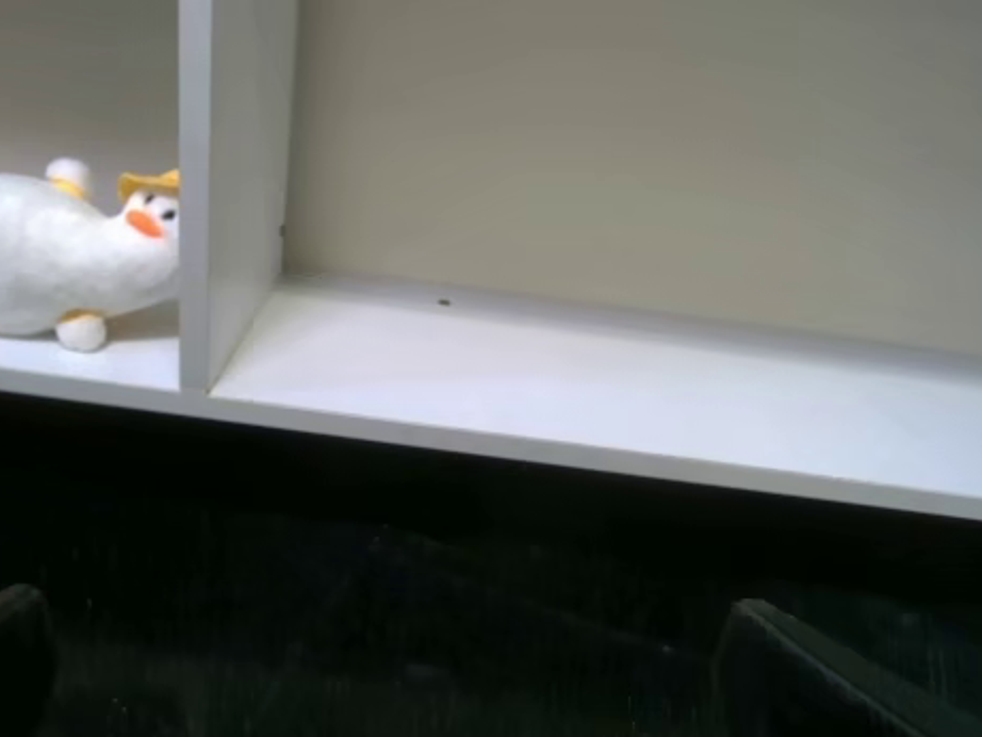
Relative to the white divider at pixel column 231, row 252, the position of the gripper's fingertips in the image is lower.
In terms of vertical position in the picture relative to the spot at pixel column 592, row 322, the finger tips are further down.
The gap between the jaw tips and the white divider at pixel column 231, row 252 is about 0.258 m.
